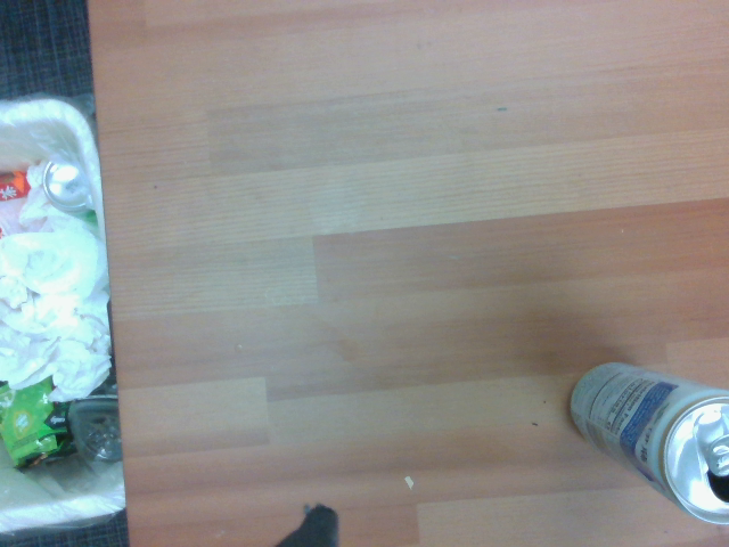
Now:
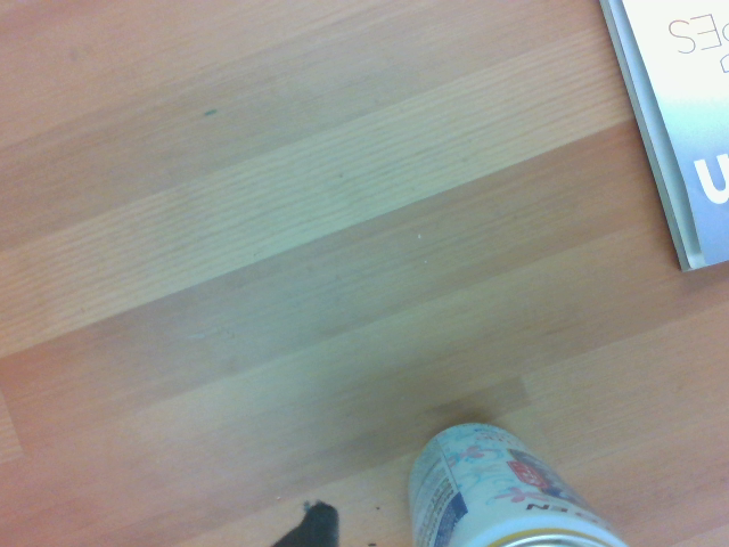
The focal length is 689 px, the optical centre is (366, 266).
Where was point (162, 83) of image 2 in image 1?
[474, 80]
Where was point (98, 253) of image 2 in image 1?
[401, 183]
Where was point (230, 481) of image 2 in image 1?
[451, 357]
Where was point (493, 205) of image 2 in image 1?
[679, 224]
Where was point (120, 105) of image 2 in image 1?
[442, 87]
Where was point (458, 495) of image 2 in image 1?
[661, 382]
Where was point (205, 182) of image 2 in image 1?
[485, 155]
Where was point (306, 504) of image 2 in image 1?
[497, 386]
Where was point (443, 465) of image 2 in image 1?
[628, 374]
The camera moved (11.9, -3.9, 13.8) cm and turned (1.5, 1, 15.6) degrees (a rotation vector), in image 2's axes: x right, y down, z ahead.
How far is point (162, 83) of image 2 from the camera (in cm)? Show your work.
Match in image 1: (474, 80)
Lens distortion: small
Without the rotation = (474, 80) rotated by (-1.5, -1, -15.6) degrees = (410, 79)
Disparity in x = 410 - 162 = 248 px
Pixels from centre = 410 - 366 = 44 px
Depth = (focal length · move right - pixels from centre · move ahead) / disparity = (689 · 11.9 - 44 · 13.8) / 248 = (8199.1 - 607.2) / 248 = 7591.9 / 248 = 30.6 cm
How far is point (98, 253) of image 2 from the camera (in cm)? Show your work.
Match in image 1: (401, 183)
Lens distortion: small
Without the rotation = (401, 183) rotated by (-1.5, -1, -15.6) degrees = (368, 196)
Disparity in x = 368 - 98 = 270 px
Pixels from centre = 368 - 366 = 2 px
Depth = (focal length · move right - pixels from centre · move ahead) / disparity = (689 · 11.9 - 2 · 13.8) / 270 = (8199.1 - 27.6) / 270 = 8171.5 / 270 = 30.3 cm
